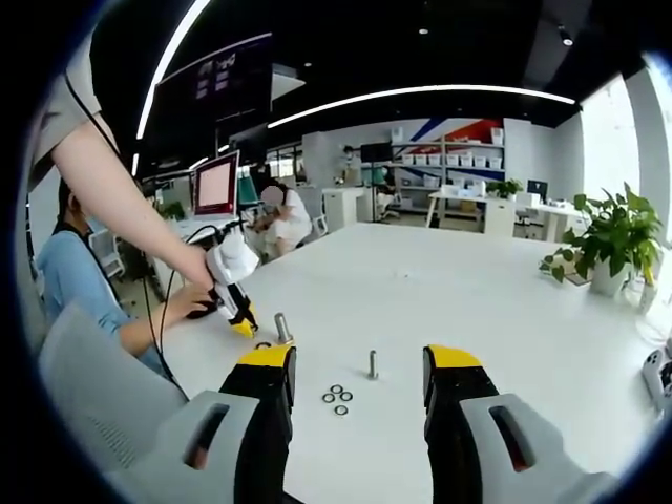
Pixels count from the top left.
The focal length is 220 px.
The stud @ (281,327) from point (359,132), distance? About 624cm
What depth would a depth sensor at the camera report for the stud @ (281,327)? About 38cm
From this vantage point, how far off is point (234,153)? About 67cm
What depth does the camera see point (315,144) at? About 613cm
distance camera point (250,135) About 150cm
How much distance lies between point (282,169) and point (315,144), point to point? About 129cm
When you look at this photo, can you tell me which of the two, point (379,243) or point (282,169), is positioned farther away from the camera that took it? Point (282,169)
